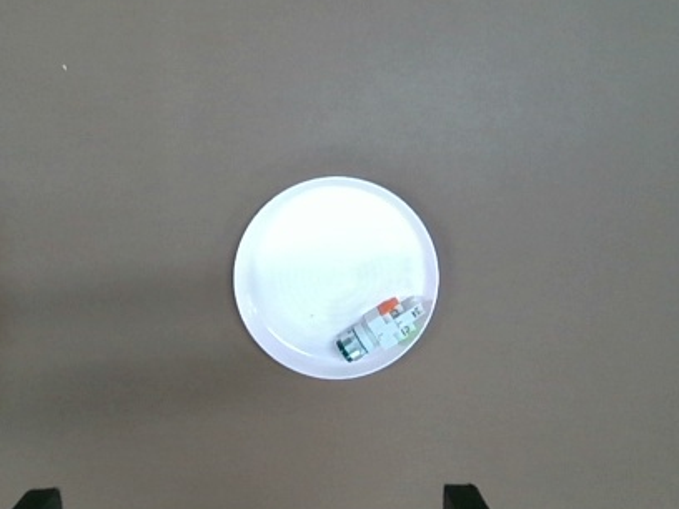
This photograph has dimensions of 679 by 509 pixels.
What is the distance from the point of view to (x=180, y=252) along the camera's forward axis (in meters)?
0.592

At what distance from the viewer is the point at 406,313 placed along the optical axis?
58.2 centimetres

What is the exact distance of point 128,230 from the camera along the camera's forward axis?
1.931 ft

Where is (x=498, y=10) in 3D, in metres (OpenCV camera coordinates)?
(0.139, -0.214, 0.577)

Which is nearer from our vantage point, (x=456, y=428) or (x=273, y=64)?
(x=273, y=64)

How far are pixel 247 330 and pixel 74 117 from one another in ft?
0.829

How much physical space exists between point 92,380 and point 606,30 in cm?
56.9

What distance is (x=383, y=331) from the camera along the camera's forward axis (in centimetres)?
57.8

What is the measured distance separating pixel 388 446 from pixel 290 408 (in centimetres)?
10.1

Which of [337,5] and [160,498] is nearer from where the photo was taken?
[337,5]

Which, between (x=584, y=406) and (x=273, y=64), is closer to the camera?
(x=273, y=64)

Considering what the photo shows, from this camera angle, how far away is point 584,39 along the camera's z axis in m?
0.582

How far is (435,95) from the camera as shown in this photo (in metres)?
0.583

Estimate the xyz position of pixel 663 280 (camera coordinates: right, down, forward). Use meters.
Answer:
(0.296, 0.024, 0.608)

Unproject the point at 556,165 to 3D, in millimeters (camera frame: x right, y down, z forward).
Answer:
(194, -80, 594)

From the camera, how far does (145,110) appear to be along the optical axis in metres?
0.577

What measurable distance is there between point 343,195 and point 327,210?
0.020 m

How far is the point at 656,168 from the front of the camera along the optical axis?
59.7 cm

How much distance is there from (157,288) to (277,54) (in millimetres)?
241

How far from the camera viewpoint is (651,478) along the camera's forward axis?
0.629 metres

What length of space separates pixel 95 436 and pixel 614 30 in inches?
23.95
